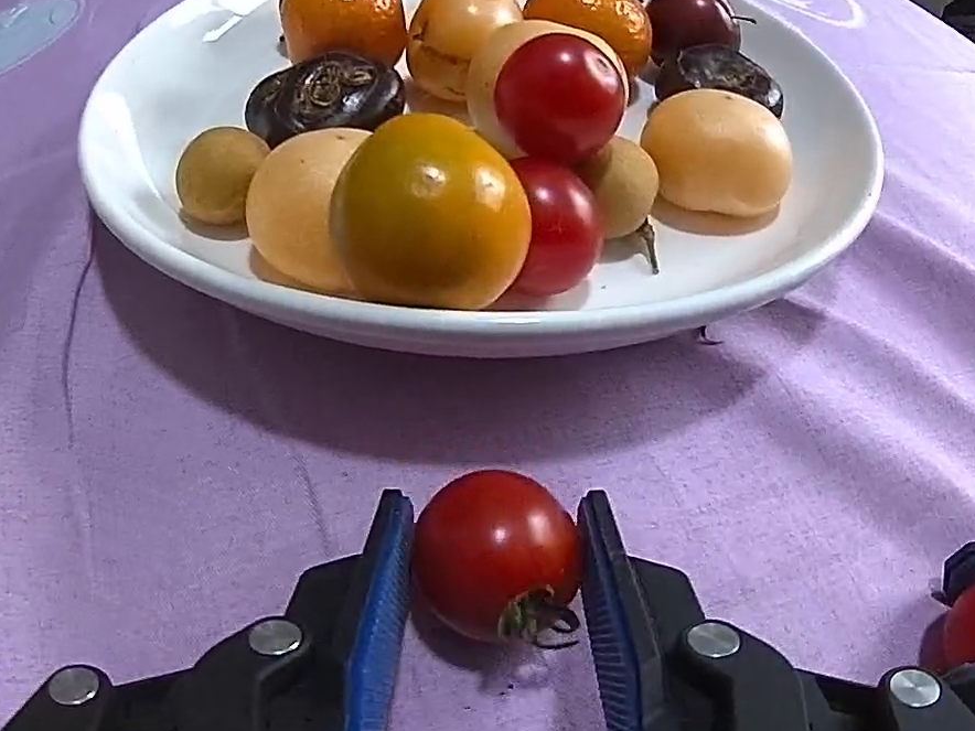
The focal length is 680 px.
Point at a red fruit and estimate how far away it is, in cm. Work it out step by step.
Pixel: (563, 206)
Edges: (556, 164), (556, 293)
Apparent size = 293 - 164 = 129 px
Physical size ≈ 3.0 cm
Distance = focal length × physical size / apparent size = 680 × 3.0 / 129 = 15.8 cm
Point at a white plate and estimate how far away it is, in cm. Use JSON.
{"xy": [190, 73], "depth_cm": 22.0}
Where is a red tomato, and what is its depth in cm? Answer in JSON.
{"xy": [495, 550], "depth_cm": 10.4}
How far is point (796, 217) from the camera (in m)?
0.18
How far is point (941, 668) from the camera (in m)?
0.11
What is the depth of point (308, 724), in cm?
6.6
